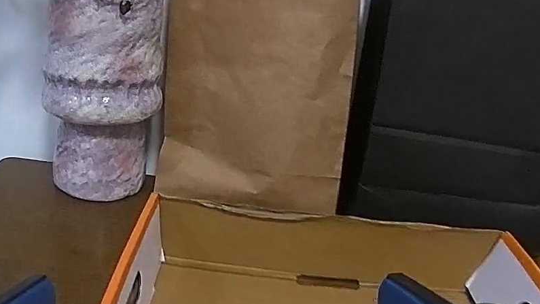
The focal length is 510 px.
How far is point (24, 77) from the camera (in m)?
0.624
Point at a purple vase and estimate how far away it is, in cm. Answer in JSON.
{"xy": [105, 29], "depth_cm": 46.9}
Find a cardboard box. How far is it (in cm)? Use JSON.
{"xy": [286, 283], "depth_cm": 43.9}
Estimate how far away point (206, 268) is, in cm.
44.6
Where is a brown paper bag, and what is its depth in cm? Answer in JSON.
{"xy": [260, 44], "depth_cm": 52.4}
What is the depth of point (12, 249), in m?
0.441
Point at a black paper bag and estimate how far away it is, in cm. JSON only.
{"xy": [471, 88], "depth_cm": 46.6}
